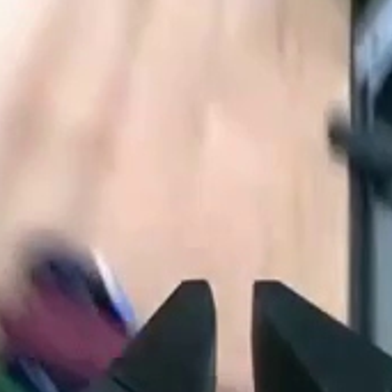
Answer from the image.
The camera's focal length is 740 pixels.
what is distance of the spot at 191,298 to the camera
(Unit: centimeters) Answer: 9.9 cm
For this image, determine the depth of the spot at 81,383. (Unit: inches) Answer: 11.0 in
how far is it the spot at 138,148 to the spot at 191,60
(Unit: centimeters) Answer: 7.7 cm
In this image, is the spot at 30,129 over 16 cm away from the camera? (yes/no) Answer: yes
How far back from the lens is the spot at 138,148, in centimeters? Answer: 35.7 cm
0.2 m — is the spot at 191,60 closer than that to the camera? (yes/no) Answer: no
